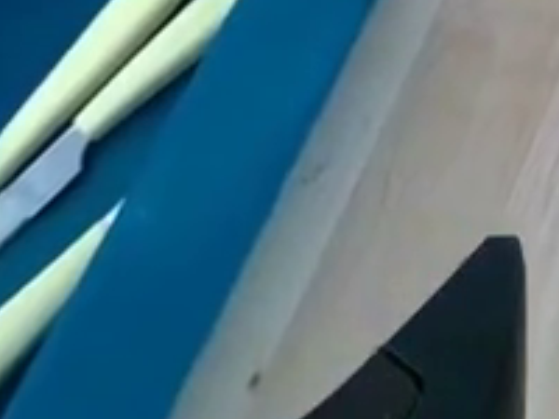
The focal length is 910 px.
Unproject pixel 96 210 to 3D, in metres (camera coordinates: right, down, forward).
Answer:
(-0.056, -0.001, 0.312)

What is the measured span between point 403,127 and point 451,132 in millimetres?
16

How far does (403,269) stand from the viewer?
0.260m

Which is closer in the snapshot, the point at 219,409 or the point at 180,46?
the point at 219,409

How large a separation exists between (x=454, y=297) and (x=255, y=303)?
0.192 metres

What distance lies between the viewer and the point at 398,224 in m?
0.265

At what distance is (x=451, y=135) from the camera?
0.881ft

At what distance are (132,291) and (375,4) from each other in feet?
0.409

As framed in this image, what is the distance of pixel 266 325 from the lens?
27.2cm

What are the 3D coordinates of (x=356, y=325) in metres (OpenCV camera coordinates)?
(0.023, 0.032, 0.259)

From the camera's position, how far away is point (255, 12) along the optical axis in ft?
0.801

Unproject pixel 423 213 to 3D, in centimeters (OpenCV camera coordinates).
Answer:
(4.2, 0.1, 26.3)

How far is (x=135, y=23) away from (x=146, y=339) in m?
0.120

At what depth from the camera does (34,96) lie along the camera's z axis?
326 mm

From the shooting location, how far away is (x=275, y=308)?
273mm

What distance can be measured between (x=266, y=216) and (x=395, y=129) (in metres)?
0.047

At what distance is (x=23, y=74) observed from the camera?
0.350 m

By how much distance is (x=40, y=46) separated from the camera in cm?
35.2

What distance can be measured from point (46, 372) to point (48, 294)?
7.1cm
